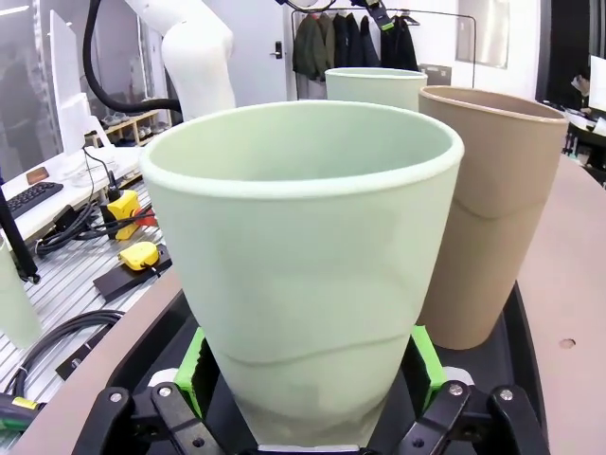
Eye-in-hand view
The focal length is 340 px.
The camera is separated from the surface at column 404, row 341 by 9.7 cm.
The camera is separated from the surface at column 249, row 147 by 11.6 cm.
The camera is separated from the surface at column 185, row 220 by 6.2 cm.
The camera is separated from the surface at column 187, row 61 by 48.6 cm.
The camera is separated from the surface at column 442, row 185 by 6.4 cm.
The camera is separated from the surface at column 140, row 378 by 19.8 cm.
